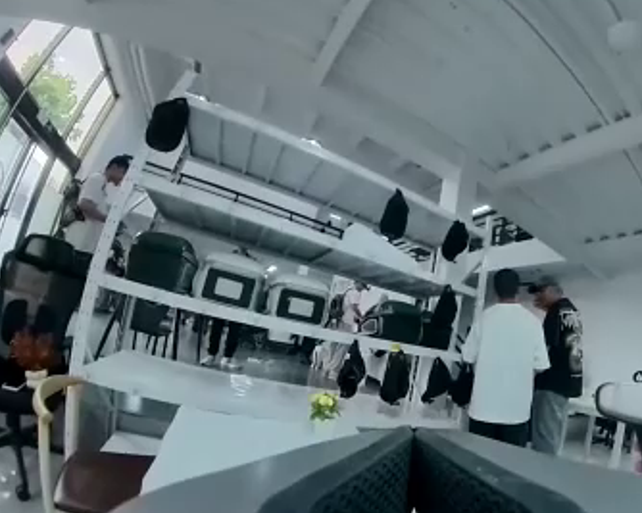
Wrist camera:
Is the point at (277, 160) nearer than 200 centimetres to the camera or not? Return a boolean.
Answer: True
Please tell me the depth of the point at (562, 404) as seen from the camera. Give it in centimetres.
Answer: 126.6 centimetres.
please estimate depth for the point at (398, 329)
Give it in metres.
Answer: 1.591 metres.
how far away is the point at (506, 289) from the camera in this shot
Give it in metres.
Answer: 1.437 metres.
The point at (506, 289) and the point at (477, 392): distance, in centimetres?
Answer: 63.6 centimetres.
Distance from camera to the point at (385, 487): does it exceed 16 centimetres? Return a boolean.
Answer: False
